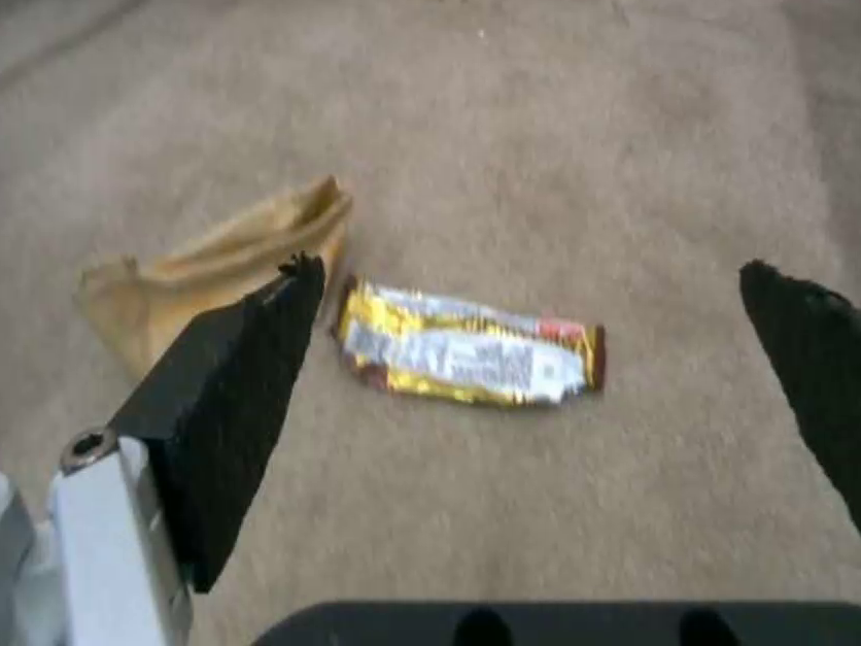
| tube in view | NO |
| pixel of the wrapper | [471, 359] |
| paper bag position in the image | [214, 261] |
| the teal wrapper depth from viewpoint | No teal wrapper in view |
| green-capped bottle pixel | No green-capped bottle in this image |
